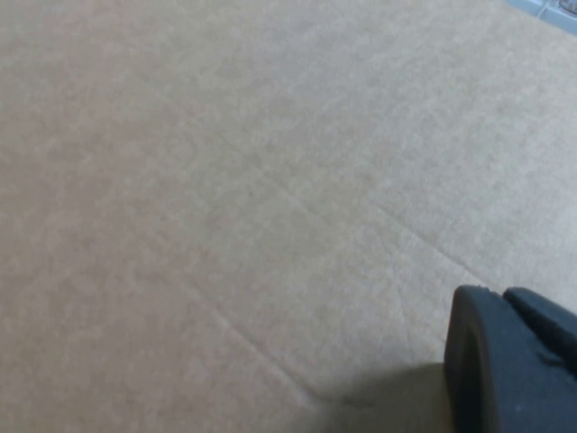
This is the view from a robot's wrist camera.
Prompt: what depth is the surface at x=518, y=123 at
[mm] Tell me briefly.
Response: The surface at x=518, y=123 sits 195 mm from the camera.

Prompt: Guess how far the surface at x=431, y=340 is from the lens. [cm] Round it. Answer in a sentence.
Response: In camera coordinates, the surface at x=431, y=340 has a depth of 13 cm.

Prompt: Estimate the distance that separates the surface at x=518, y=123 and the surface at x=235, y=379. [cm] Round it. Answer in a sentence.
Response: In the real scene, the surface at x=518, y=123 and the surface at x=235, y=379 are separated by 14 cm, point to point.

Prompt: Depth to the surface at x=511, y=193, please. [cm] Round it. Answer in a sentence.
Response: The distance between the lens and the surface at x=511, y=193 is 17 cm.

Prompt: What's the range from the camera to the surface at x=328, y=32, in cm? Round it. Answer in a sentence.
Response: The surface at x=328, y=32 lies at roughly 22 cm from the camera.

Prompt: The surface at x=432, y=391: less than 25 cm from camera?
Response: Yes

